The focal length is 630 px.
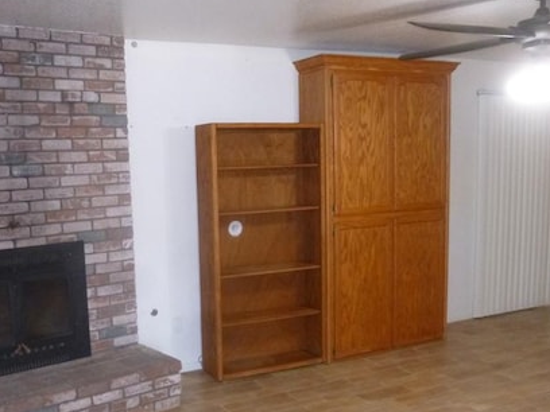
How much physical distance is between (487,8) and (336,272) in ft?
6.44

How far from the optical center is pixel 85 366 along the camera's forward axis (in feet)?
12.1

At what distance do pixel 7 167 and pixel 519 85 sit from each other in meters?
4.37

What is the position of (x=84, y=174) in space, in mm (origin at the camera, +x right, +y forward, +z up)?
(-1181, 3874, 196)

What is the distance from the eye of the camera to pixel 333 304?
4593 millimetres

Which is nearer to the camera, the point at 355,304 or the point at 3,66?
the point at 3,66

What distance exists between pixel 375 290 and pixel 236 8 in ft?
7.73

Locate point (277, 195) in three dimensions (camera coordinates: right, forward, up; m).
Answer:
(0.01, 4.64, 0.07)

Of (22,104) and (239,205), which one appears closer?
(22,104)

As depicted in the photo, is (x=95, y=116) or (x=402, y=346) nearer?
(x=95, y=116)

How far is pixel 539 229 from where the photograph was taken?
20.2ft

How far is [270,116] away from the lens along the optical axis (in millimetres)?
4666

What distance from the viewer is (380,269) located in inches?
188

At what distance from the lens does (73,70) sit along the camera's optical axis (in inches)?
150

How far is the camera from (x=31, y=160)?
365 centimetres

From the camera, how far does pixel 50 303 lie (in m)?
3.74

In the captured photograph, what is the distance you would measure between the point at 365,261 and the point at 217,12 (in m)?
2.15

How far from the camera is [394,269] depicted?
4.84 metres

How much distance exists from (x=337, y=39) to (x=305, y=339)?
220cm

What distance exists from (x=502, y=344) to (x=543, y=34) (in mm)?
2894

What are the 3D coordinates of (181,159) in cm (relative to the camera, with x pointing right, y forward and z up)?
(-64, 433, 32)
